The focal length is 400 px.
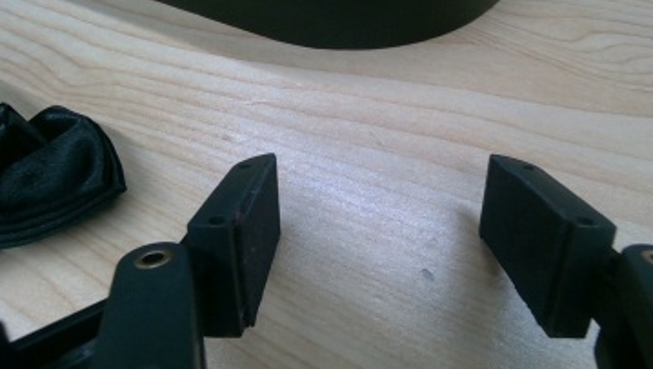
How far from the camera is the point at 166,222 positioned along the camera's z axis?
113 millimetres

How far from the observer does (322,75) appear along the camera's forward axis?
0.444ft

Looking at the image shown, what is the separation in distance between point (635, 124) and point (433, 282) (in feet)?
0.29

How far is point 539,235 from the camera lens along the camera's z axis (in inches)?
2.78

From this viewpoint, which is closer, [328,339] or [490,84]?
[328,339]

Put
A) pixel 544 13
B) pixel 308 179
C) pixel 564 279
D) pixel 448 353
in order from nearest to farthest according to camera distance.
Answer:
pixel 564 279 < pixel 448 353 < pixel 308 179 < pixel 544 13

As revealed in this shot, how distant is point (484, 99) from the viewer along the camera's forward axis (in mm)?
128

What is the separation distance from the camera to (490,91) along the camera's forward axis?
0.425 ft

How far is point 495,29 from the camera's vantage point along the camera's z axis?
0.467 ft

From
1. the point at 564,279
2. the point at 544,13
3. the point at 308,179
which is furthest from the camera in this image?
the point at 544,13

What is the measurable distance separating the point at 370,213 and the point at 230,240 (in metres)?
0.05

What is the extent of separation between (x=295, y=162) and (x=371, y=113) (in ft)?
0.10

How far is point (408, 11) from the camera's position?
125 mm

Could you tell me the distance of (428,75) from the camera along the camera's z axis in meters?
0.13

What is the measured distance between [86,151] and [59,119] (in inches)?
0.79

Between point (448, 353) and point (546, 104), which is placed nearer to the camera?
point (448, 353)

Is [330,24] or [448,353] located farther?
[330,24]

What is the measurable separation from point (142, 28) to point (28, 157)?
69 mm

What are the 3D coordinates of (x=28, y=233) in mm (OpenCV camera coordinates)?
(-74, 12, 102)

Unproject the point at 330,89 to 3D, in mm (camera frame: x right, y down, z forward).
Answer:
(1, -32, 133)

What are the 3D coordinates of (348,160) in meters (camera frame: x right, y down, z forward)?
(0.007, -0.007, 0.120)

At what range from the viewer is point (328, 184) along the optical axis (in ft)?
0.38

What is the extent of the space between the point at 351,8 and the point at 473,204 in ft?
0.23
